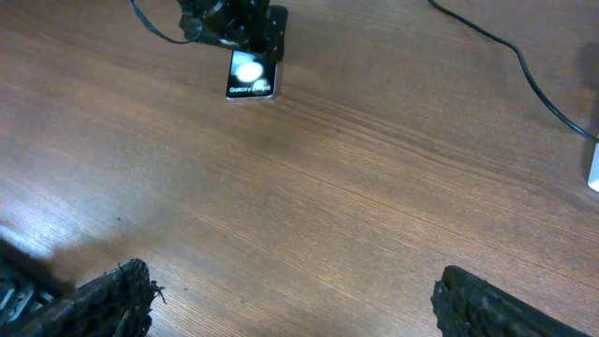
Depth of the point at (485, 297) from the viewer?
7 centimeters
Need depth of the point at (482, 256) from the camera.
31 centimeters
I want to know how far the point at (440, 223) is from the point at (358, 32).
29 centimeters
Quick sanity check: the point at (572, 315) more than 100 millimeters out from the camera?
Yes
